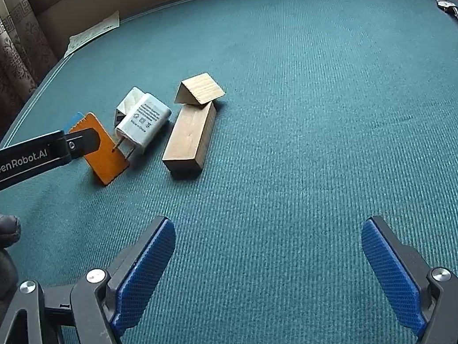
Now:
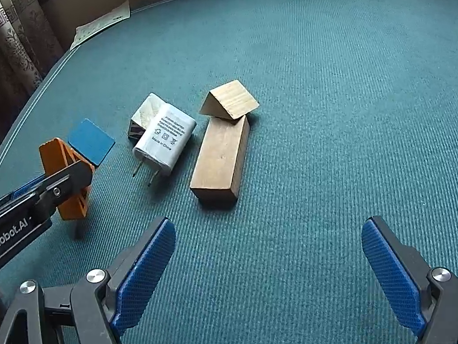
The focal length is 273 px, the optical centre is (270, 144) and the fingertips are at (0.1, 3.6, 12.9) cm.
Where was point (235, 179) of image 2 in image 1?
[200, 152]
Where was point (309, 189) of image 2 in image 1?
[263, 159]
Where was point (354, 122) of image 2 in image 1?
[307, 103]
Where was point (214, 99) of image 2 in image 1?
[185, 89]
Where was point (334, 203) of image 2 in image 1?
[283, 169]
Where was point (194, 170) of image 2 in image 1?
[167, 147]
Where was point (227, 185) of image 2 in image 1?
[192, 156]
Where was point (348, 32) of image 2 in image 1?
[312, 31]
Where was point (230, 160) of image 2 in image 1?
[196, 137]
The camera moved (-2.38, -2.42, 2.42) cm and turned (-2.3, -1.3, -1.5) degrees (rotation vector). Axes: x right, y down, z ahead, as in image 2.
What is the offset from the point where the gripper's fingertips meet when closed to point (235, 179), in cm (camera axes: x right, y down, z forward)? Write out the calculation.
Match in image 1: (200, 152)
Lens distortion: small
Corrected for the turn = (200, 152) rotated by (2.3, 1.3, 1.5) degrees = (207, 139)
Disparity in y = 139 - 179 = -40 px
Pixels from centre = 139 - 144 = -5 px
Depth = (focal length × move down - pixels from centre × move ahead) / disparity = (273 × (-2.42) - (-5) × 2.42) / (-40) = (-660.66 - (-12.1)) / (-40) = -648.56 / (-40) = 16.2 cm
Right of the camera = (x - centre x) × depth / focal length = (235 - 270) × 16.2 / 273 = -2.1 cm
Down from the camera = (y - centre y) × depth / focal length = (179 - 144) × 16.2 / 273 = 2.1 cm
Offset = (right, down, depth) - fingertips = (-2.1, 2.1, 16.2) - (0.1, 3.6, 12.9) = (-2.2, -1.5, 3.3) cm
Is that point where the fingertips would close? no
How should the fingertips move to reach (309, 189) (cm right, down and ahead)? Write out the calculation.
Match in image 1: (263, 159)
Lens distortion: small
Corrected for the turn = (263, 159) rotated by (2.3, 1.3, 1.5) degrees = (269, 148)
Disparity in y = 148 - 189 = -41 px
Pixels from centre = 148 - 144 = 4 px
Depth = (focal length × move down - pixels from centre × move ahead) / disparity = (273 × (-2.42) - 4 × 2.42) / (-41) = (-660.66 - 9.68) / (-41) = -670.34 / (-41) = 16.3 cm
Right of the camera = (x - centre x) × depth / focal length = (309 - 270) × 16.3 / 273 = 2.3 cm
Down from the camera = (y - centre y) × depth / focal length = (189 - 144) × 16.3 / 273 = 2.7 cm
Offset = (right, down, depth) - fingertips = (2.3, 2.7, 16.3) - (0.1, 3.6, 12.9) = (2.2, -0.9, 3.4) cm
Is that point where the fingertips would close? no
